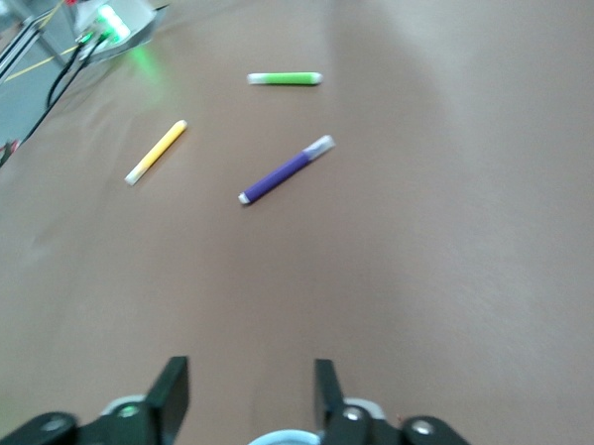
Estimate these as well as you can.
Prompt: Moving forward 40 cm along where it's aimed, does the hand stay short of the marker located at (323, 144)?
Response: no

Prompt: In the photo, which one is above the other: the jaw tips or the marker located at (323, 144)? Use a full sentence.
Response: The marker located at (323, 144) appears above the jaw tips in the photo.

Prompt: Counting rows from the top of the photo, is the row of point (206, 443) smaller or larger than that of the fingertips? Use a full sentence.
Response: The row number is larger for point (206, 443).

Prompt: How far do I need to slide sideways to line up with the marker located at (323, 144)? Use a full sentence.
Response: The TCP must translate sideways to align with the marker located at (323, 144), by 6.8 cm right.

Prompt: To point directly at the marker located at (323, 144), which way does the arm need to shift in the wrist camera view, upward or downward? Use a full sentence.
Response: For the jaws to point directly at the marker located at (323, 144), the camera frame direction is up.

